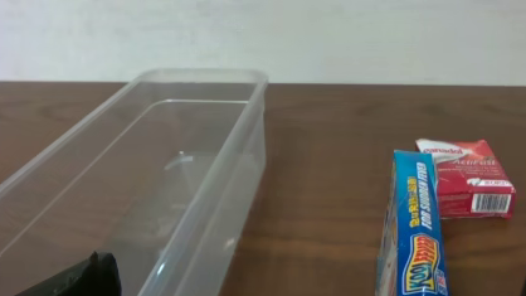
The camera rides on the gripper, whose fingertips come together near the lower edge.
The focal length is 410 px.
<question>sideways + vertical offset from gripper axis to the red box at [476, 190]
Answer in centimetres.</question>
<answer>right: 12.9 centimetres, down: 10.8 centimetres</answer>
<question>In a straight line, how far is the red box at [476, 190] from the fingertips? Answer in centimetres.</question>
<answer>27.7 centimetres</answer>
